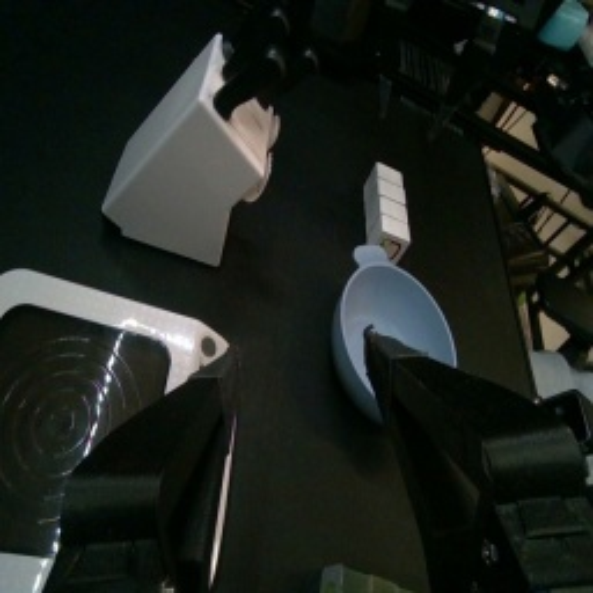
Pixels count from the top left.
how far away is the spot at (276, 464) from the camera in this shot
Round it.
about 0.30 meters
What's the depth of the spot at (98, 230) in this frame? Round it.
about 0.33 meters
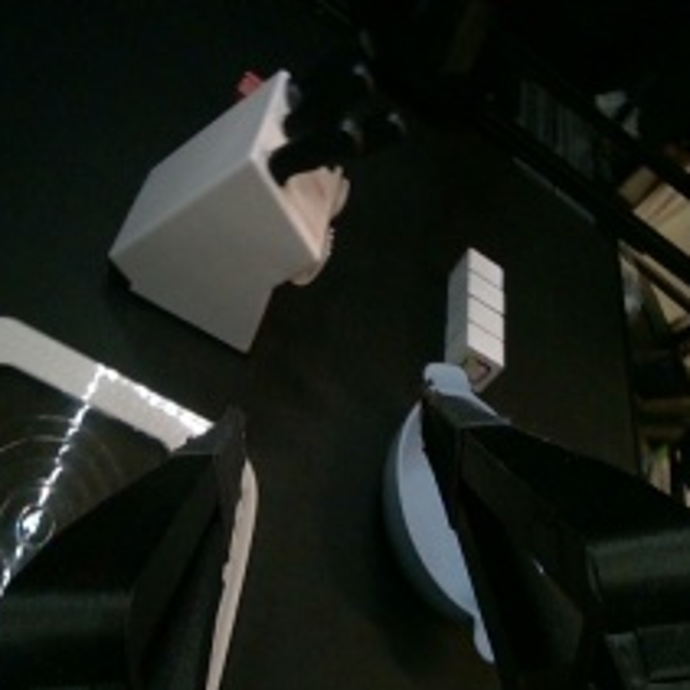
how far away is the spot at (165, 73) from the camera in this shot
Round it.
about 0.45 meters
What's the depth of the spot at (328, 331) in this frame? Round it.
about 0.42 meters
